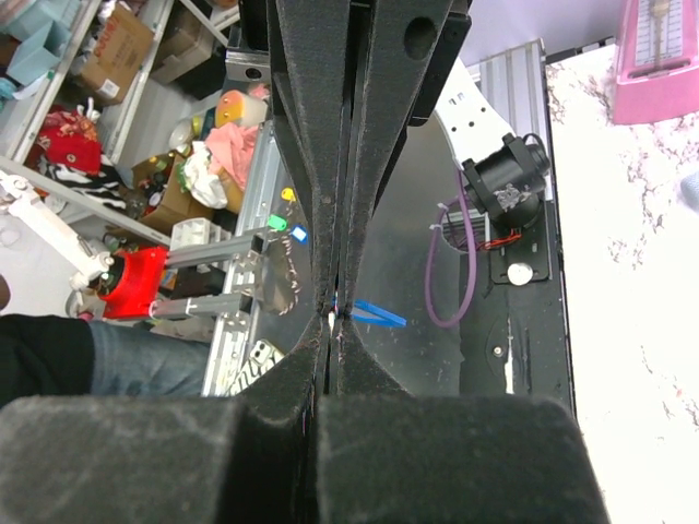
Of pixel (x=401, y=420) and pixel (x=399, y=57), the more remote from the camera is pixel (x=399, y=57).
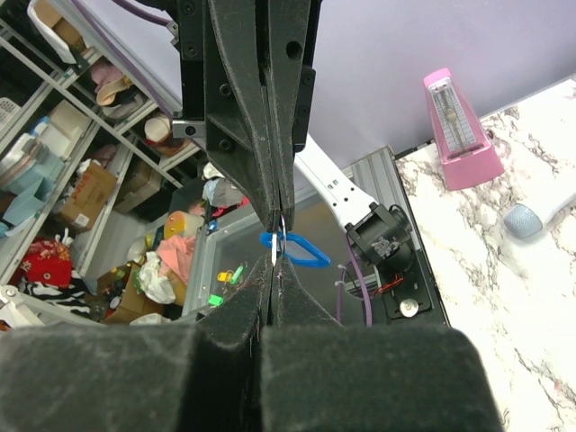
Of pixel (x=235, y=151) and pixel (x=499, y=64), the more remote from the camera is pixel (x=499, y=64).
